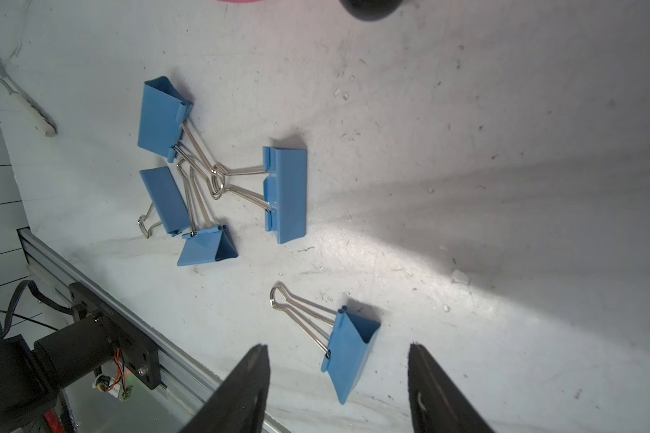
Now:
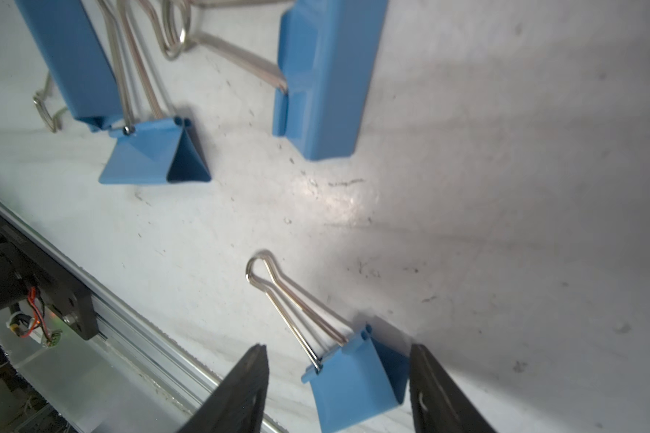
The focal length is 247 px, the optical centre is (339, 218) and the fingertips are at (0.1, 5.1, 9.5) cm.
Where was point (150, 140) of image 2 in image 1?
[204, 238]
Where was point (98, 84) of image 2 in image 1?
[178, 211]
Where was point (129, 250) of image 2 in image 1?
[188, 308]
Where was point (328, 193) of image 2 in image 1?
[299, 255]
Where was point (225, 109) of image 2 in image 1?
[243, 217]
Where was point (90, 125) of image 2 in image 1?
[172, 233]
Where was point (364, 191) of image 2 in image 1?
[315, 252]
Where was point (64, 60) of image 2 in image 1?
[161, 198]
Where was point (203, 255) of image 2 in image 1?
[236, 303]
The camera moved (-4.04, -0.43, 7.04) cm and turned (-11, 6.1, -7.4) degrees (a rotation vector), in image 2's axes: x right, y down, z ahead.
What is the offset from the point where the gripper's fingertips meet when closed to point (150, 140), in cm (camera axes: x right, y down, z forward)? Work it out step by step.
Match in image 1: (204, 238)
Lens distortion: small, but non-square pixels can throw off triangulation
Depth by eye: about 10.3 cm
Right of the camera: about -7.9 cm
Down from the camera: about -3.0 cm
From the fingertips = (right, down, depth) - fingertips = (-7.9, -3.0, 10.3) - (0.1, 5.1, 9.5) = (-8.0, -8.1, 0.8) cm
Between the fingers? no
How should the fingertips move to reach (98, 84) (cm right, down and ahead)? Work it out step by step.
Match in image 1: (178, 211)
Lens distortion: small, but non-square pixels can throw off triangulation
Depth by eye: about 10.8 cm
Right of the camera: about -10.6 cm
Down from the camera: about -5.5 cm
From the fingertips = (right, down, depth) - fingertips = (-10.6, -5.5, 10.8) - (0.1, 5.1, 9.5) = (-10.7, -10.6, 1.3) cm
Between the fingers? no
